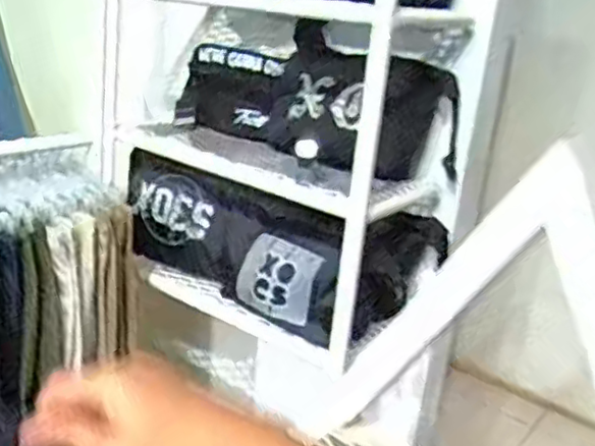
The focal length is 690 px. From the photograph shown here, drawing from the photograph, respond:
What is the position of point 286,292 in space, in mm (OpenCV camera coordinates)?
(-20, 130, 1307)

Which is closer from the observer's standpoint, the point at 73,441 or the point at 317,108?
the point at 73,441

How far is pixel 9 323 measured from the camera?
3.734ft

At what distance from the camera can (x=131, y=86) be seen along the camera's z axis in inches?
72.52

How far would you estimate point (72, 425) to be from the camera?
42.5cm

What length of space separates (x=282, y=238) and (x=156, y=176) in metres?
0.34

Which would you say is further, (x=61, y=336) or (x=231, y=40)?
(x=231, y=40)

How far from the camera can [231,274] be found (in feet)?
4.68

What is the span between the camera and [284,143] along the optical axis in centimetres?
138.7

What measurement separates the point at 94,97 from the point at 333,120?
0.50m

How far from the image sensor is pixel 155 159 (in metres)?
1.44

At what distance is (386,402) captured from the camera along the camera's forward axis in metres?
1.63

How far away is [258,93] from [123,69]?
533 mm

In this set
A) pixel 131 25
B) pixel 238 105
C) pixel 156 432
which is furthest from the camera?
pixel 131 25

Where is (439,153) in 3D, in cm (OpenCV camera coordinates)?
(27.2, -13.4, 133.5)

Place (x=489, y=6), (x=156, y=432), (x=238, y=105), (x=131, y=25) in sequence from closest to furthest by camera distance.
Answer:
1. (x=156, y=432)
2. (x=489, y=6)
3. (x=238, y=105)
4. (x=131, y=25)

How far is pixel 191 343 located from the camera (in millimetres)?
1987

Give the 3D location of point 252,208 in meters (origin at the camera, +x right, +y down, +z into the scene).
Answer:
(-0.089, -0.029, 1.362)

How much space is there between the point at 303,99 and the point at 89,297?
1.801ft

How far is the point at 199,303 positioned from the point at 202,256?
100 mm

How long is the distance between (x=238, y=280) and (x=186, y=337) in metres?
0.69

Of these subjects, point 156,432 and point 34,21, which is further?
point 34,21

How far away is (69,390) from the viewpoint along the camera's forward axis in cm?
43.2
